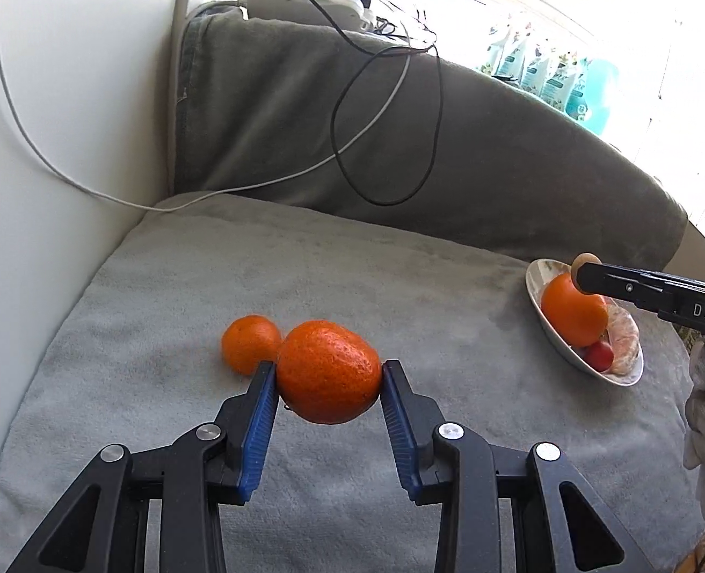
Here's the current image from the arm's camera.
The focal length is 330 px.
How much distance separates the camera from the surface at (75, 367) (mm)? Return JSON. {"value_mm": 149}
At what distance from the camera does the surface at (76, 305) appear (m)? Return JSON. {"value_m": 0.181}
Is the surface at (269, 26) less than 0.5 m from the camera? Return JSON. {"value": true}
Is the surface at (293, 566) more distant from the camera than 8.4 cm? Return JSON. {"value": true}
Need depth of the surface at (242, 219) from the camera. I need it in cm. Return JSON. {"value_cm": 30.1}
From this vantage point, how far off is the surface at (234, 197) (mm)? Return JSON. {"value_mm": 322}
